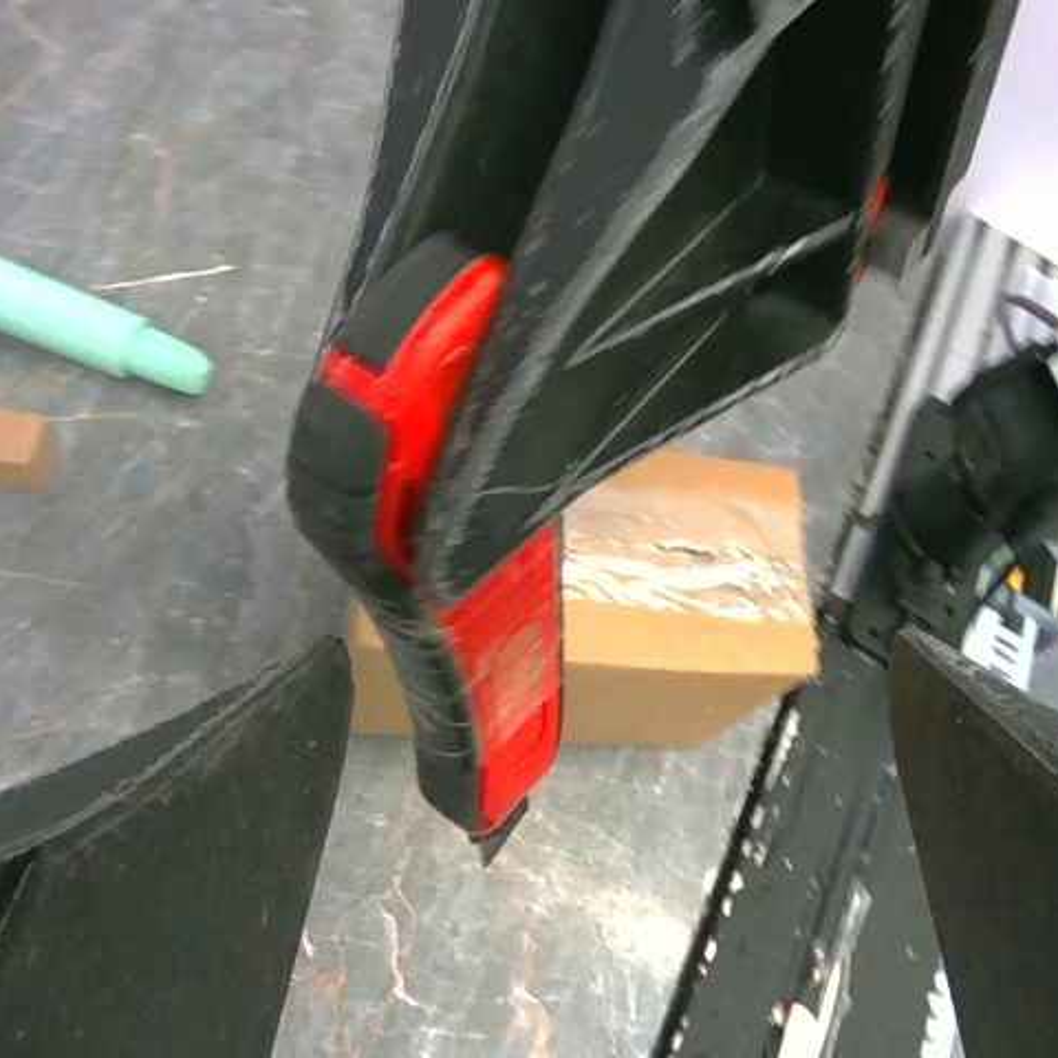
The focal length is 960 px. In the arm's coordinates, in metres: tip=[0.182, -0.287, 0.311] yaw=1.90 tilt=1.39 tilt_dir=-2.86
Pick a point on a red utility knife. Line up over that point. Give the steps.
Red utility knife: at (472, 644)
Going straight down, the gripper lands at: (540, 748)
Error right in the image ~ -0.020 m
Error up in the image ~ 0.003 m
Image right, in the arm's axes = (cos(yaw), sin(yaw)) = (cos(1.90), sin(1.90)) = (-0.323, 0.946)
Image up, in the arm's axes = (-sin(yaw), cos(yaw)) = (-0.946, -0.323)
Move = error right * image right + error up * image up = -0.020 * (-0.323, 0.946) + 0.003 * (-0.946, -0.323) = (0.004, -0.020) m
Goal = tip + move = (0.182, -0.287) + (0.004, -0.020) = (0.186, -0.307) m
Distance to move = sqrt(0.004**2 + (-0.020)**2) = 0.02040 m
Lined up to begin with (within 0.02 m)? 0.02040 >= 0.02, so no
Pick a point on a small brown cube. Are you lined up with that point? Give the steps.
Small brown cube: at (12, 439)
Going straight down, the gripper lands at: (540, 748)
Error right in the image ~ -0.196 m
Error up in the image ~ 0.179 m
Image right, in the arm's axes = (cos(yaw), sin(yaw)) = (cos(1.90), sin(1.90)) = (-0.323, 0.946)
Image up, in the arm's axes = (-sin(yaw), cos(yaw)) = (-0.946, -0.323)
Move = error right * image right + error up * image up = -0.196 * (-0.323, 0.946) + 0.179 * (-0.946, -0.323) = (-0.106, -0.243) m
Goal = tip + move = (0.182, -0.287) + (-0.106, -0.243) = (0.076, -0.530) m
Distance to move = sqrt((-0.106)**2 + (-0.243)**2) = 0.265 m
Lined up (within 0.02 m)? 0.265 >= 0.02, so no
